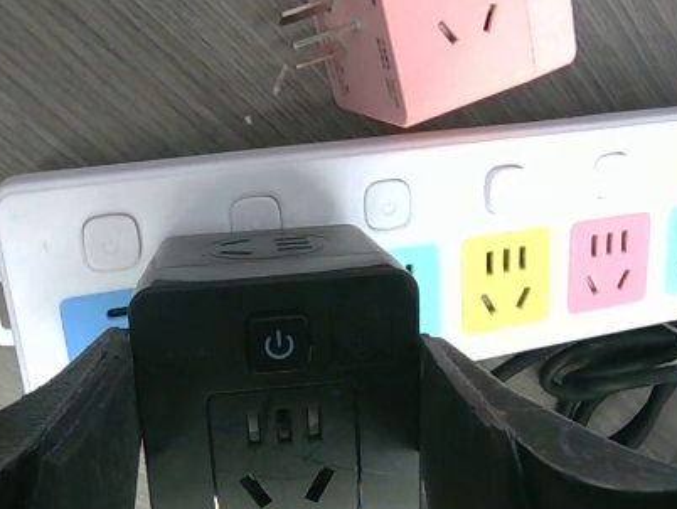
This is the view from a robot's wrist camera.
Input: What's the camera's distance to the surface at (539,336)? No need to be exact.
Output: 236 mm
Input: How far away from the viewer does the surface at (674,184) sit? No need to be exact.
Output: 238 mm
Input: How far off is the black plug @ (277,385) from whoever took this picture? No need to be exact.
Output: 132 mm
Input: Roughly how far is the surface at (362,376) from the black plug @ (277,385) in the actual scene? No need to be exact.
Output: 18 mm
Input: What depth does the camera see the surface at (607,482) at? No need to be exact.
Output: 69 mm
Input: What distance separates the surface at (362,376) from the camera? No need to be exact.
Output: 135 mm
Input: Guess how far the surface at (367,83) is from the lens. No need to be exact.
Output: 205 mm
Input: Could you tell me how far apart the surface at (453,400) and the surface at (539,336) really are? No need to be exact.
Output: 131 mm
